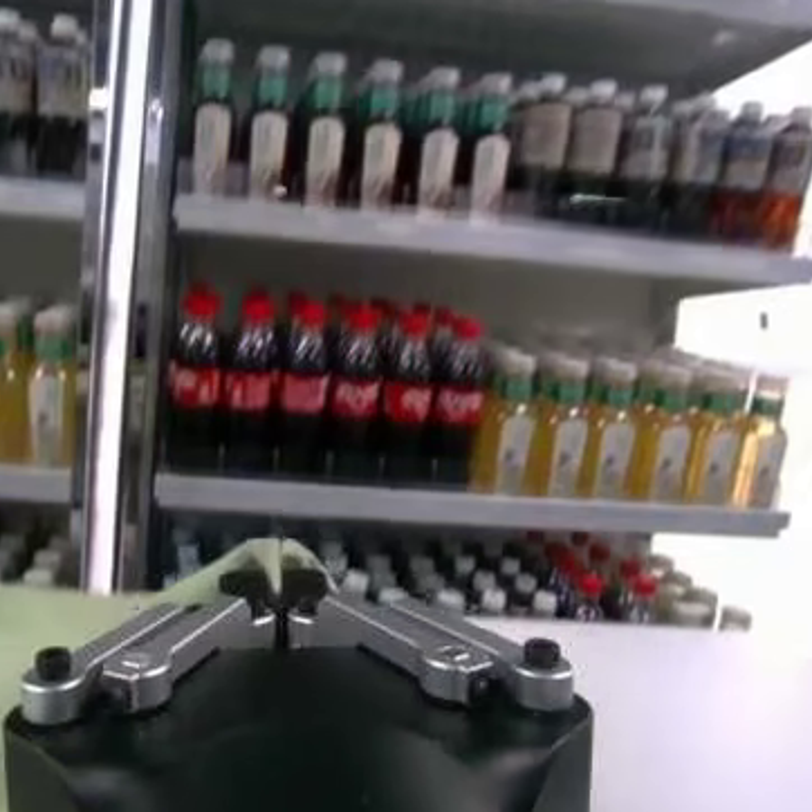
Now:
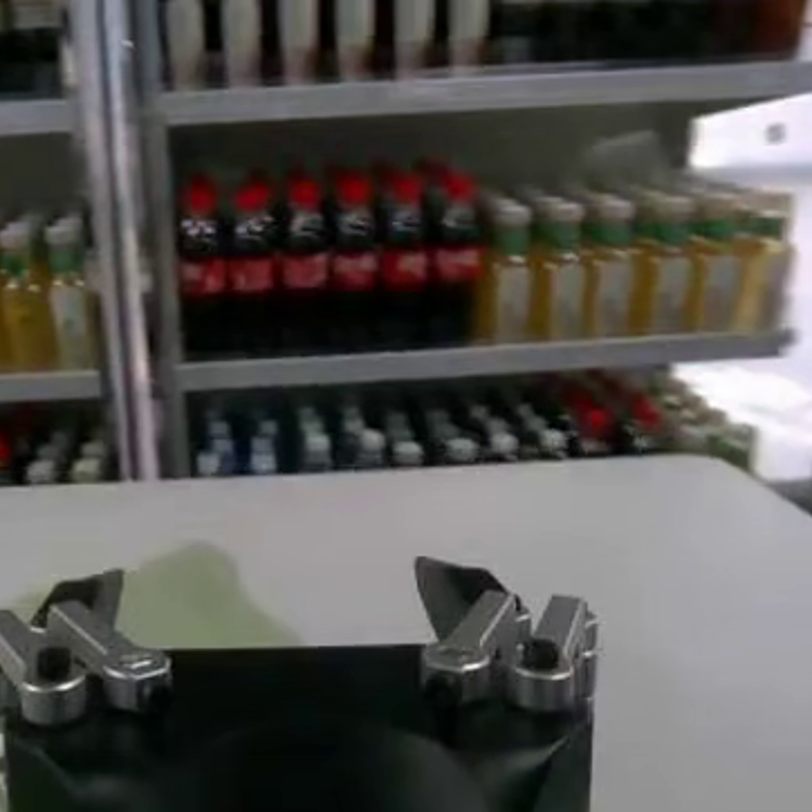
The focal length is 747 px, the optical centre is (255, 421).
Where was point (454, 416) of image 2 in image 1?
[439, 565]
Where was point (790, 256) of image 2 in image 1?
[780, 440]
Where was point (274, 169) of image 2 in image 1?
[276, 291]
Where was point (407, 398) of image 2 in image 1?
[389, 541]
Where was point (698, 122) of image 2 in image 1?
[689, 301]
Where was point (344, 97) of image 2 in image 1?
[361, 226]
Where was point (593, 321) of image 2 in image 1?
[592, 481]
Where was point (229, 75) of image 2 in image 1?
[249, 188]
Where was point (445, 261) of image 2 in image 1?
[448, 401]
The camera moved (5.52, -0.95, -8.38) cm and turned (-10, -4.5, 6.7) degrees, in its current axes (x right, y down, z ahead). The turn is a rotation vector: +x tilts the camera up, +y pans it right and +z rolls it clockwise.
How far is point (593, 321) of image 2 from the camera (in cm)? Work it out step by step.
Match in image 1: (592, 481)
Lens distortion: small
Without the rotation = (592, 481) rotated by (10, 4.5, -6.7) degrees = (665, 305)
Parallax in x = 665 - 593 = 72 px
Pixels from centre = 665 - 255 = 410 px
Depth = (focal length * move right - pixels from centre * move ahead) / parallax = (747 * 5.52 - 410 * (-8.38)) / 72 = (4123.44 - (-3435.8)) / 72 = 7559.24 / 72 = 105.0 cm
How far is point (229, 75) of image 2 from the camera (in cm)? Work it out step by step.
Match in image 1: (249, 188)
Lens distortion: small
Without the rotation = (249, 188) rotated by (10, 4.5, -6.7) degrees = (272, 34)
Parallax in x = 272 - 229 = 43 px
Pixels from centre = 272 - 255 = 17 px
Depth = (focal length * move right - pixels from centre * move ahead) / parallax = (747 * 5.52 - 17 * (-8.38)) / 43 = (4123.44 - (-142.46)) / 43 = 4265.9 / 43 = 99.2 cm
